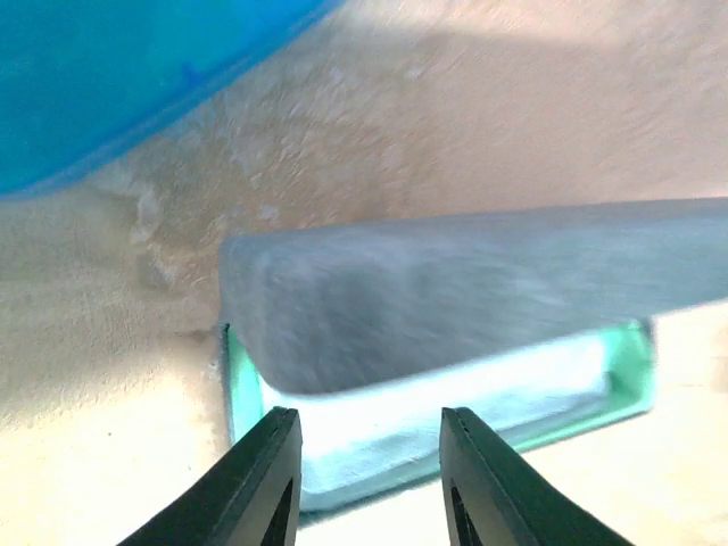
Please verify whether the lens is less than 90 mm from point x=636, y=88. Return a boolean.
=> false
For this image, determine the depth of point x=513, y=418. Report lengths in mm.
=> ~164 mm
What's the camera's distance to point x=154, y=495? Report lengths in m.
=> ~0.122 m
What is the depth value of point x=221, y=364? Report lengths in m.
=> ~0.127 m
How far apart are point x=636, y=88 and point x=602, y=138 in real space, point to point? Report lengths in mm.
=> ~29 mm
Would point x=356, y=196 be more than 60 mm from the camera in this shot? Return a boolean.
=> true
